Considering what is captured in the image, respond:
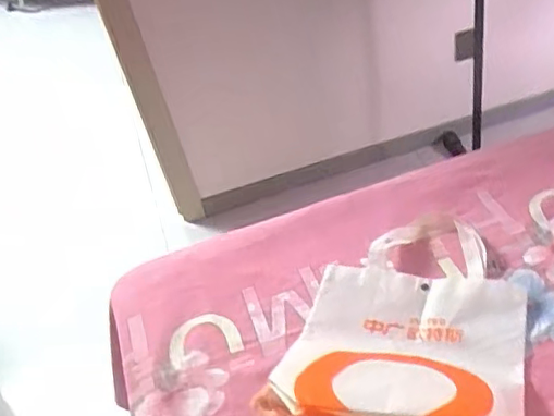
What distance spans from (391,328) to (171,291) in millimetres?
387

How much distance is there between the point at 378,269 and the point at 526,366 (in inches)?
10.91

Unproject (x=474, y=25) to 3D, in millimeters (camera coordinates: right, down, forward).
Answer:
(528, -490, 1744)

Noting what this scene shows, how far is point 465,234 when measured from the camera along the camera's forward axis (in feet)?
3.359

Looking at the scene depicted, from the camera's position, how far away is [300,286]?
3.451 ft

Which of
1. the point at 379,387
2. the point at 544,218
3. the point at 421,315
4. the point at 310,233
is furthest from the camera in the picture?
the point at 310,233

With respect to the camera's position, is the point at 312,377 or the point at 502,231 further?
the point at 502,231

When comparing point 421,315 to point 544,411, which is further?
point 421,315

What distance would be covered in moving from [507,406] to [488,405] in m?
0.026

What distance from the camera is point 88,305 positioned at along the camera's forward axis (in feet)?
5.463

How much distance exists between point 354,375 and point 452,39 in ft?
4.276

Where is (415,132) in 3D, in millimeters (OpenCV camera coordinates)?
(428, -234, 2019)

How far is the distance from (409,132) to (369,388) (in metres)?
1.398

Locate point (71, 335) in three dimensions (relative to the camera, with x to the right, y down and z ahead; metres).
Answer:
(-0.487, 0.313, 1.686)

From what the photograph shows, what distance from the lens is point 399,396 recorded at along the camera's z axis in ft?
2.418

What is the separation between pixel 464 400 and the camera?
0.723 metres

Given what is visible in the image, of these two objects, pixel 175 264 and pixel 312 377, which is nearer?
pixel 312 377

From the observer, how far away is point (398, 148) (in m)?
2.088

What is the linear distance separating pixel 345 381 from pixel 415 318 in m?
0.213

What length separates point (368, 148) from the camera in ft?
6.801

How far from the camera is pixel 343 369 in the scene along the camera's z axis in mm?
790

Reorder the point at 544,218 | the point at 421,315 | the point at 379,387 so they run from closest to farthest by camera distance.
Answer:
the point at 379,387 → the point at 421,315 → the point at 544,218

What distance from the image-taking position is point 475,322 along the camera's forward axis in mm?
924
